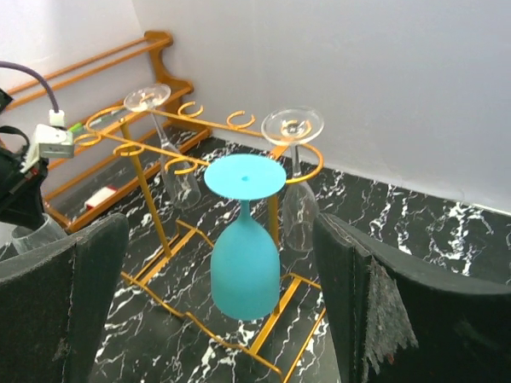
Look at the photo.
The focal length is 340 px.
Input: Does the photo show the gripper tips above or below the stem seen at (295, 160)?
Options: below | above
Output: below
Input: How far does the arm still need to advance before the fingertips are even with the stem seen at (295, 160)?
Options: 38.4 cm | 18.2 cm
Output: 18.2 cm
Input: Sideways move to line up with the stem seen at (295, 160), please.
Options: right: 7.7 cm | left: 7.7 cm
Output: right: 7.7 cm
